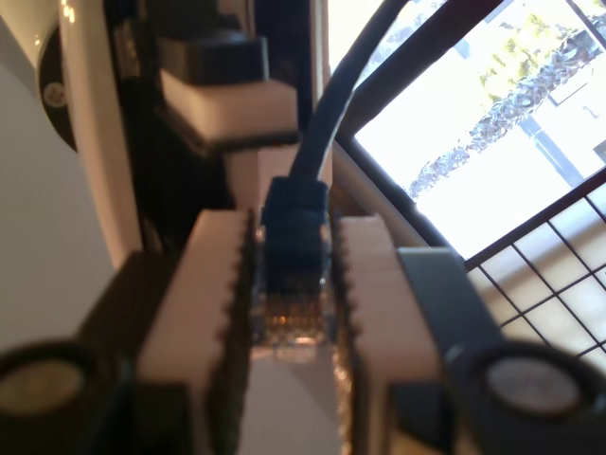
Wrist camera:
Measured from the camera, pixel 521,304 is 229.5 centimetres away.
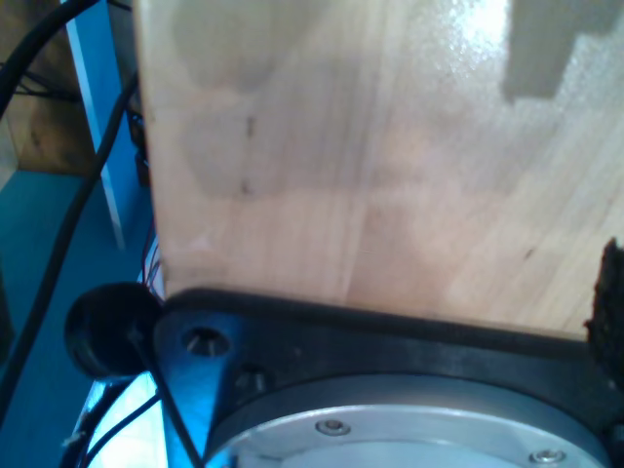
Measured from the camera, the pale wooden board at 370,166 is 10.3 centimetres away.
